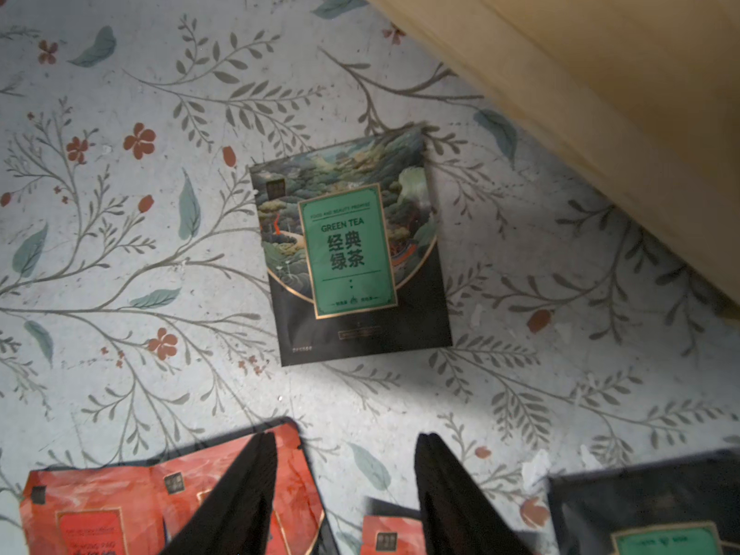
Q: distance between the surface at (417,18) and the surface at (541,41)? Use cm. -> I'd say 4.5cm.
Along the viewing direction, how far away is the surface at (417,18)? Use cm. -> It's roughly 11.5cm from the lens.
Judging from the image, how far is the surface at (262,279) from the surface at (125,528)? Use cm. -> Close to 14.1cm.
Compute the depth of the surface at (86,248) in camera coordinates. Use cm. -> Roughly 15.2cm.
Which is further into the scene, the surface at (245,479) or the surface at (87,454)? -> The surface at (87,454), by depth.
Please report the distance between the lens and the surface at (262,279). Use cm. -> The depth is 14.8cm.
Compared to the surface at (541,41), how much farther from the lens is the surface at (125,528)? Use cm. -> Close to 4.1cm.
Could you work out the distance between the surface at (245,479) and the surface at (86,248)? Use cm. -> Approximately 15.5cm.
